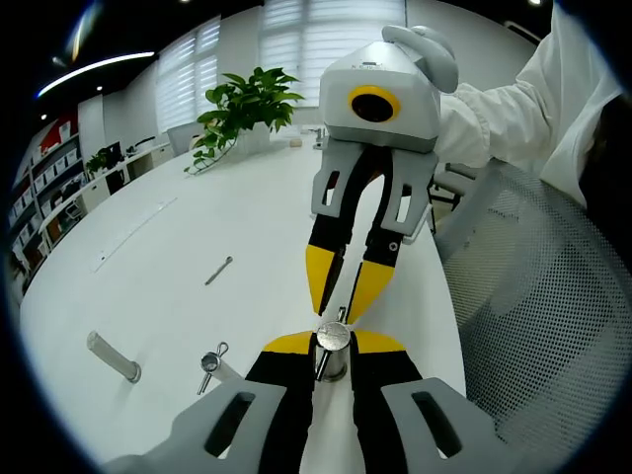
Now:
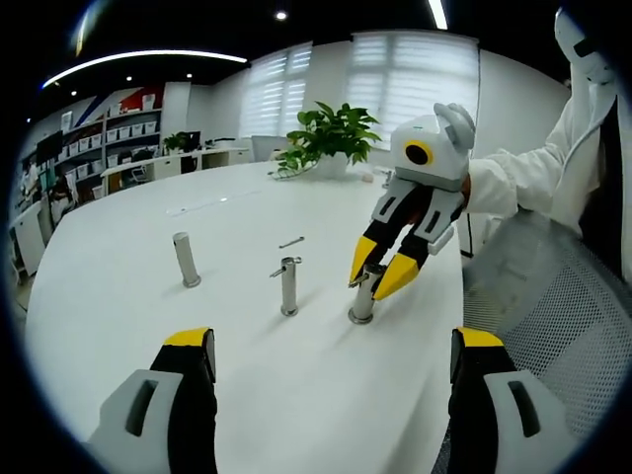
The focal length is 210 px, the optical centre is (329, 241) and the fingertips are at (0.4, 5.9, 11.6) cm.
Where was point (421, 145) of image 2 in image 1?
[380, 93]
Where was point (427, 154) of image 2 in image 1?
[391, 105]
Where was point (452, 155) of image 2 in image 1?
[431, 103]
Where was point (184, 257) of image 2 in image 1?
[110, 357]
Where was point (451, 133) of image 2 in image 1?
[425, 71]
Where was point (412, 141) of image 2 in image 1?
[363, 88]
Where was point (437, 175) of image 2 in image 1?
[407, 134]
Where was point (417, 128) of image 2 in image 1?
[368, 66]
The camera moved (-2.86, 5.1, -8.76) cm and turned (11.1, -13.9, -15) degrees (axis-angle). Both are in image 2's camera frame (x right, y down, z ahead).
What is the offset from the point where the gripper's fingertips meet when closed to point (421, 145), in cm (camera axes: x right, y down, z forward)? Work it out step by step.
In image 1: (380, 93)
Lens distortion: too large to triangulate
Estimated depth ≈ 15.5 cm
Right of the camera ≈ 7.9 cm
Down from the camera ≈ -8.2 cm
Offset = (right, down, depth) − fingertips = (7.9, -8.2, 15.5) − (0.4, 5.9, 11.6) = (7.5, -14.1, 3.9) cm
Between the fingers? no
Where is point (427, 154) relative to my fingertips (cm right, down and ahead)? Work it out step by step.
In image 1: (391, 105)
Lens distortion: too large to triangulate
Estimated depth ≈ 15.8 cm
Right of the camera ≈ 8.5 cm
Down from the camera ≈ -7.6 cm
Offset = (right, down, depth) − fingertips = (8.5, -7.6, 15.8) − (0.4, 5.9, 11.6) = (8.1, -13.5, 4.2) cm
Between the fingers? no
